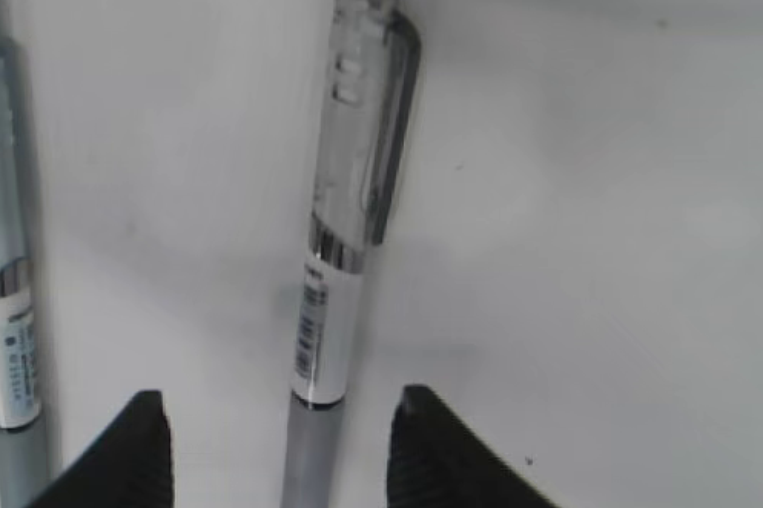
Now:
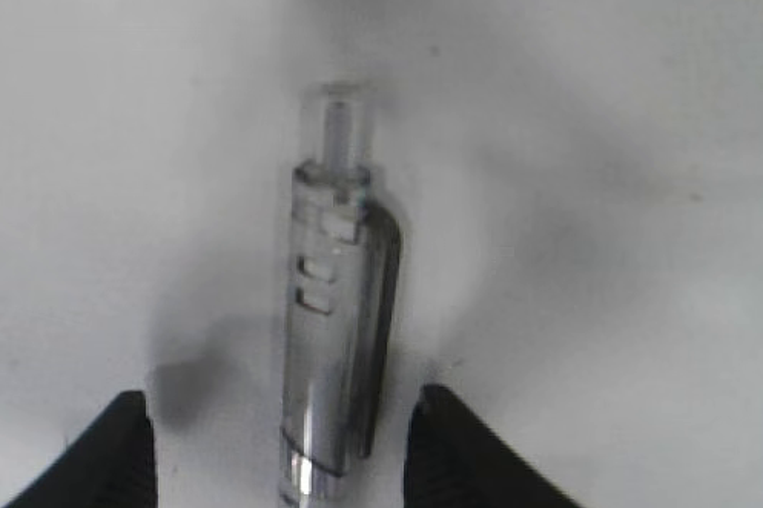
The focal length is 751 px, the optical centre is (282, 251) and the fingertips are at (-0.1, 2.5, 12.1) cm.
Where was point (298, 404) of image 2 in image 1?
[327, 188]
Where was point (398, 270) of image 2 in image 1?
[416, 79]
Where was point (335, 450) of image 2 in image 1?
[355, 228]
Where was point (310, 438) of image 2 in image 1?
[336, 216]
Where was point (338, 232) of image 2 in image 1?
[370, 34]
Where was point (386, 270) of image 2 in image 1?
[406, 74]
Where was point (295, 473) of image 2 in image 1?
[320, 248]
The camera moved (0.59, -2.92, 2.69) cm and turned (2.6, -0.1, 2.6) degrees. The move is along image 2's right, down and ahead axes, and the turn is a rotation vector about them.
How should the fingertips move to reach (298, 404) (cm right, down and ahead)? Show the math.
Match in image 1: (327, 188)
Lens distortion: small
Corrected for the turn = (327, 188) rotated by (-2.6, 0.1, -2.6) degrees = (326, 220)
Parallax in y = 220 - 404 = -184 px
Pixels from centre = 220 - 251 = -31 px
Depth = (focal length * move down - pixels from centre * move ahead) / parallax = (751 * (-2.92) - (-31) * 2.69) / (-184) = (-2192.92 - (-83.39)) / (-184) = -2109.53 / (-184) = 11.5 cm
Right of the camera = (x - centre x) * depth / focal length = (298 - 282) * 11.5 / 751 = 0.2 cm
Down from the camera = (y - centre y) * depth / focal length = (404 - 251) * 11.5 / 751 = 2.3 cm
Offset = (right, down, depth) - fingertips = (0.2, 2.3, 11.5) - (-0.1, 2.5, 12.1) = (0.3, -0.2, -0.6) cm
Between the fingers? yes
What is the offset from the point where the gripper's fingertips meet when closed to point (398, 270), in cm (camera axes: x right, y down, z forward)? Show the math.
Match in image 1: (416, 79)
Lens distortion: small
Corrected for the turn = (416, 79) rotated by (-2.6, 0.1, -2.6) degrees = (409, 109)
Parallax in y = 109 - 270 = -161 px
Pixels from centre = 109 - 251 = -142 px
Depth = (focal length * move down - pixels from centre * move ahead) / parallax = (751 * (-2.92) - (-142) * 2.69) / (-161) = (-2192.92 - (-381.98)) / (-161) = -1810.94 / (-161) = 11.2 cm
Right of the camera = (x - centre x) * depth / focal length = (398 - 282) * 11.2 / 751 = 1.7 cm
Down from the camera = (y - centre y) * depth / focal length = (270 - 251) * 11.2 / 751 = 0.3 cm
Offset = (right, down, depth) - fingertips = (1.7, 0.3, 11.2) - (-0.1, 2.5, 12.1) = (1.8, -2.2, -0.9) cm
Between the fingers? no
